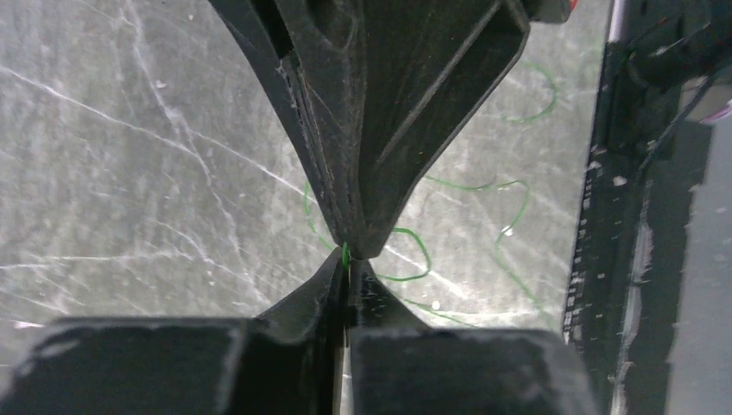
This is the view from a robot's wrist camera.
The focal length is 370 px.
[request] Find the depth of pixel (324, 277). Measure in centimeters. No need to be exact. Don't use digits.
[reply] eleven centimetres
[request] What depth does the camera see pixel (54, 60) at (centimeters)? No need to be exact. Don't use digits.
[reply] thirty-eight centimetres
[request] Pixel (329, 291) and pixel (94, 309): which is further from the camera?
[reply] pixel (94, 309)
[request] What depth would a depth sensor at the camera report for pixel (663, 302) (centimeters)? No need to be exact. Don't use digits.
[reply] thirty-eight centimetres
